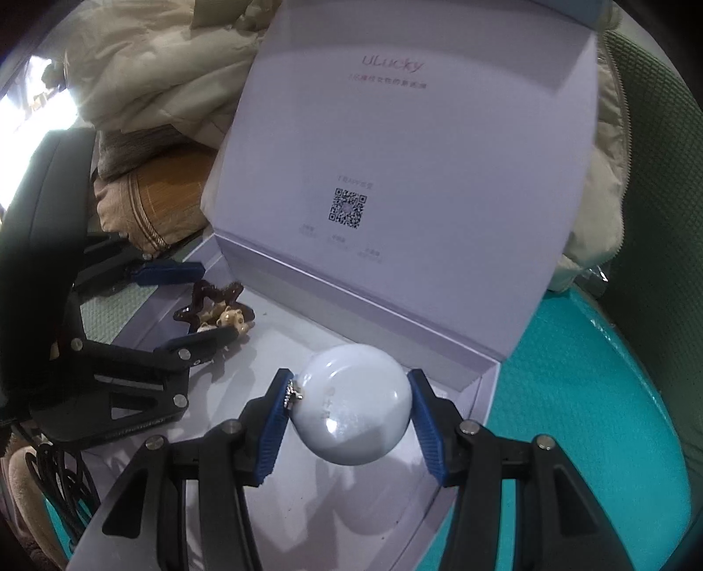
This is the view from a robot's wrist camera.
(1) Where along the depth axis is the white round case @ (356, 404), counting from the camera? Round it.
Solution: 0.10 m
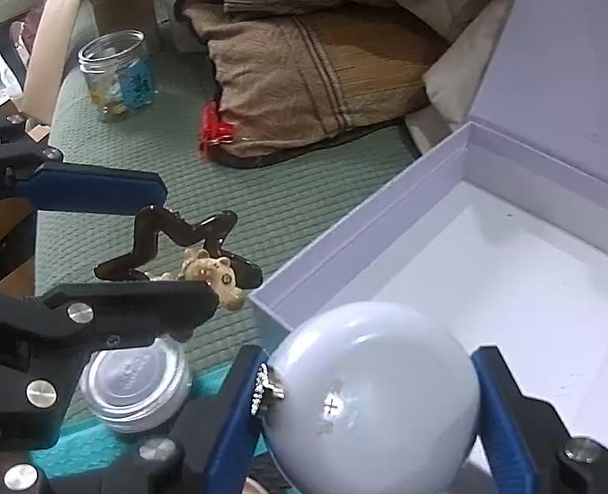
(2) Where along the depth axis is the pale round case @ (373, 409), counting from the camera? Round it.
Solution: 0.09 m
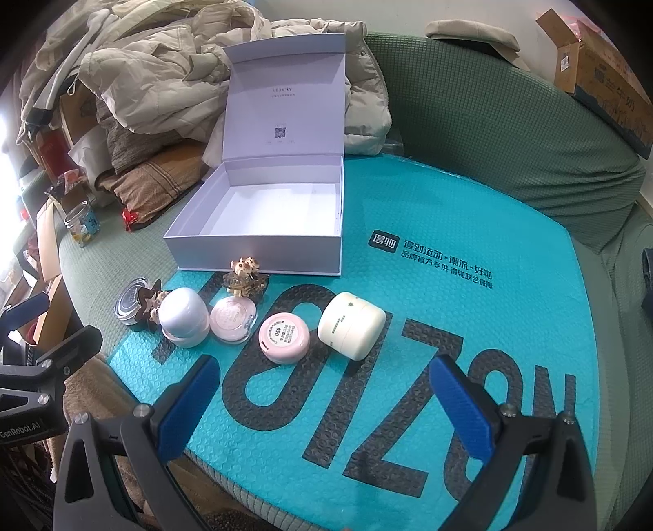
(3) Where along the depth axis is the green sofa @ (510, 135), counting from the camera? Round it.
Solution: 0.36 m
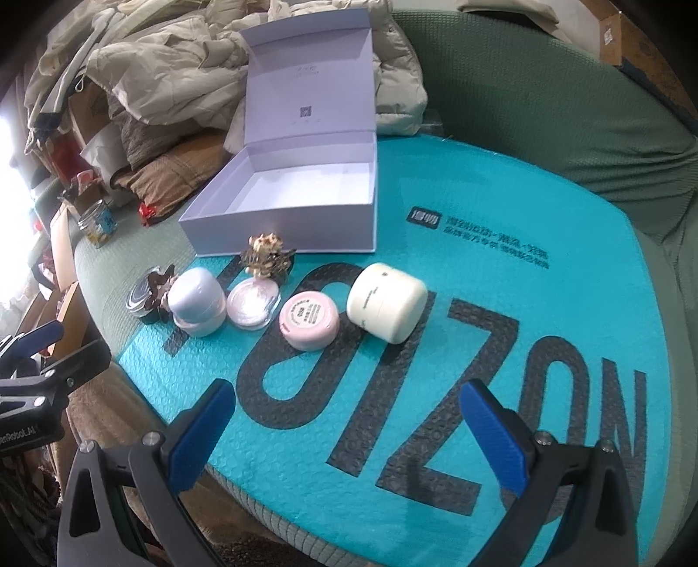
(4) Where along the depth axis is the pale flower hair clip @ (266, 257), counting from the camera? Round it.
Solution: 0.24 m
